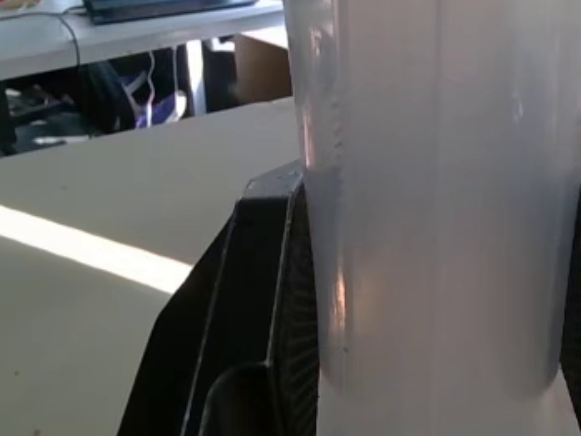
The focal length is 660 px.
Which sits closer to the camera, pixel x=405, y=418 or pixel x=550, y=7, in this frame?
pixel x=550, y=7

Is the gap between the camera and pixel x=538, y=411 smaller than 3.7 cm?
No.

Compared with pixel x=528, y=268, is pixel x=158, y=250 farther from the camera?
Yes.

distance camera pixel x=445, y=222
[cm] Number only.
7.3

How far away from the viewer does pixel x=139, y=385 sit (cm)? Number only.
6.4

